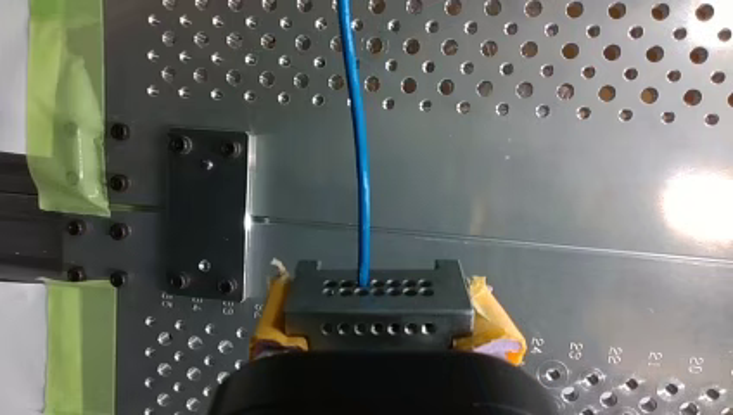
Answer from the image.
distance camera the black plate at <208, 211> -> Approximately 30.5 cm.
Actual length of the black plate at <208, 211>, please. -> Roughly 9.8 cm at its longest.
